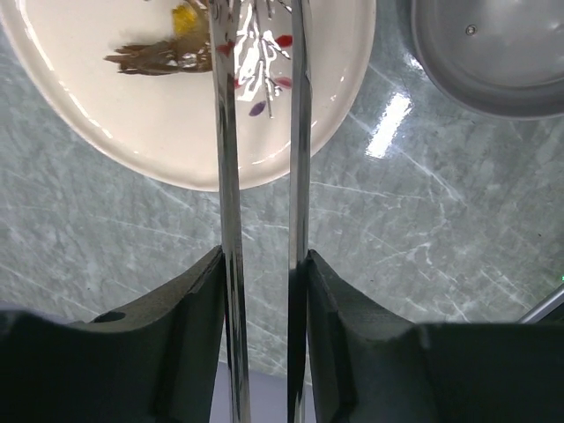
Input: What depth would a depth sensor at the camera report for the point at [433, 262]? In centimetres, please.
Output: 28.2 cm.
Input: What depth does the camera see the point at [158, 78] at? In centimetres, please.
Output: 21.2 cm.
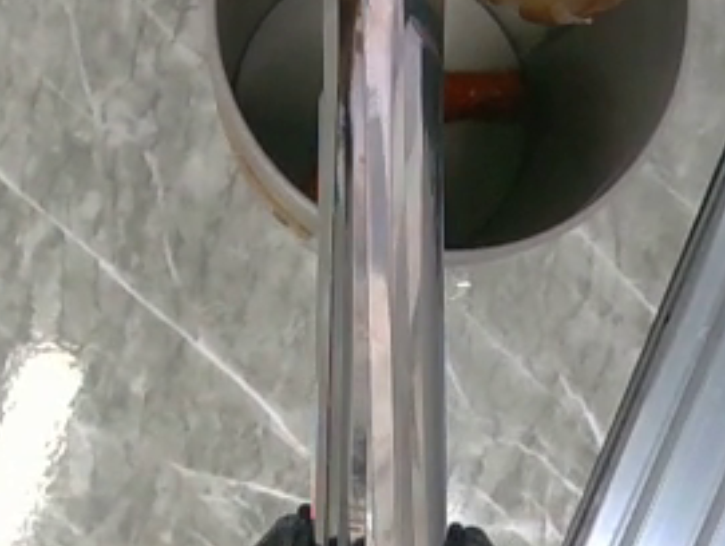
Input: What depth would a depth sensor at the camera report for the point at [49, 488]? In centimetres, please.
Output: 37.3 cm.
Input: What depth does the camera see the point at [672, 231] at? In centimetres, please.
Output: 39.4 cm.
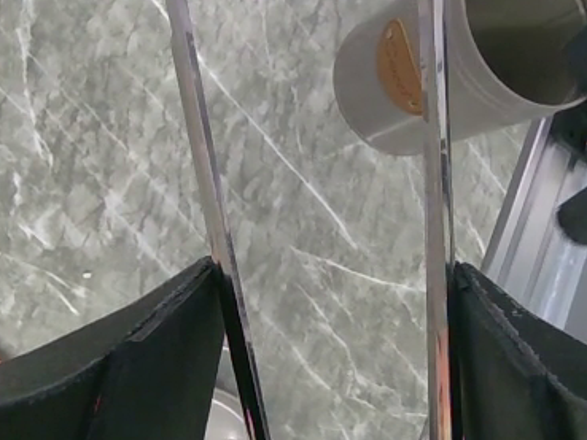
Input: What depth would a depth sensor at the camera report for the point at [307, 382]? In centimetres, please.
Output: 42.1 cm.
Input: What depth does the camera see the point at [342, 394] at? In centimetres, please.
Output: 42.9 cm.
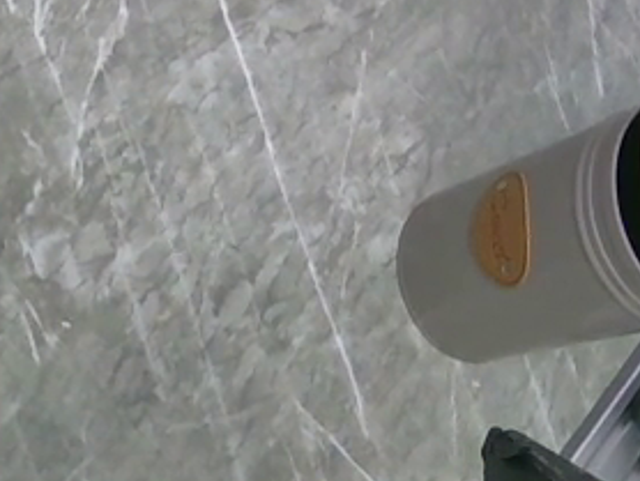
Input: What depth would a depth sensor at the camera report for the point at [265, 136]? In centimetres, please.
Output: 49.7 cm.
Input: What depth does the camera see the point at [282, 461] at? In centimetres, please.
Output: 45.6 cm.
